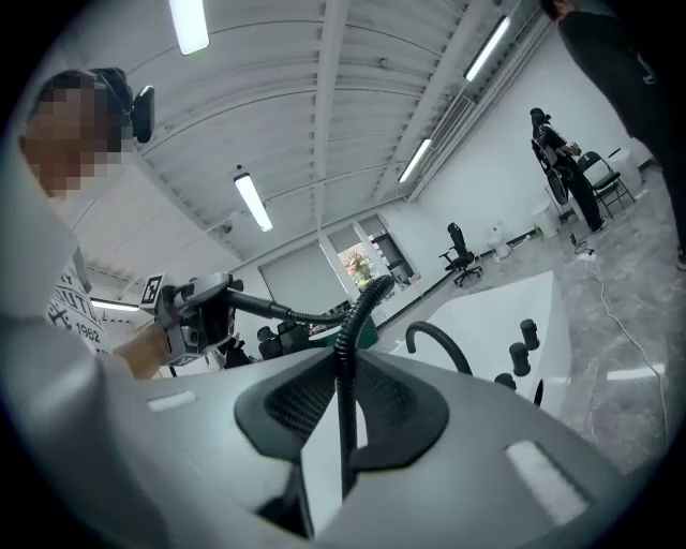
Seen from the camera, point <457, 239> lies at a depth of 2.74 meters.
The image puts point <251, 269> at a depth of 3.41 meters.
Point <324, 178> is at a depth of 2.33 meters.
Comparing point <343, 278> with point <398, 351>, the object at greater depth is point <343, 278>.
